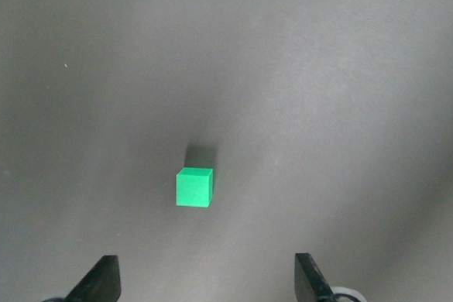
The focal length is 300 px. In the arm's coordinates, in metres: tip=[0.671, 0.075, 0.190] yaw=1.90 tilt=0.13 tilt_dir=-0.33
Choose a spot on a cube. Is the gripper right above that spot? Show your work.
Cube: at (194, 187)
Going straight down, the gripper lands at: (232, 180)
Error right in the image ≈ -0.039 m
Error up in the image ≈ 0.002 m
Image right, in the arm's axes = (cos(yaw), sin(yaw)) = (cos(1.90), sin(1.90)) = (-0.323, 0.946)
Image up, in the arm's axes = (-sin(yaw), cos(yaw)) = (-0.946, -0.323)
Move = error right * image right + error up * image up = -0.039 * (-0.323, 0.946) + 0.002 * (-0.946, -0.323) = (0.011, -0.038) m
New position = tip + move = (0.671, 0.075) + (0.011, -0.038) = (0.682, 0.037) m
Distance to move = sqrt(0.011^2 + (-0.038)^2) = 0.040 m
Lined up (within 0.02 m)? 0.040 >= 0.02, so no
